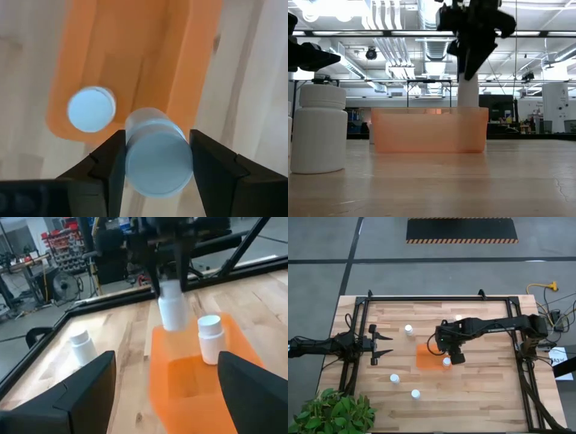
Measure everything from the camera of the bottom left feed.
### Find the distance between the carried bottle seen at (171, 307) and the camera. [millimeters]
357 mm

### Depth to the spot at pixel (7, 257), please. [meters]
3.676 m

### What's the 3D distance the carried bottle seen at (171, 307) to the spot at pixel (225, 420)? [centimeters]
16.6 cm

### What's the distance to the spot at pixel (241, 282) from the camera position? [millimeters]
707 mm

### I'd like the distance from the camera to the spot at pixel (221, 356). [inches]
4.1 in

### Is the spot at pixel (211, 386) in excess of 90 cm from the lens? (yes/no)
No

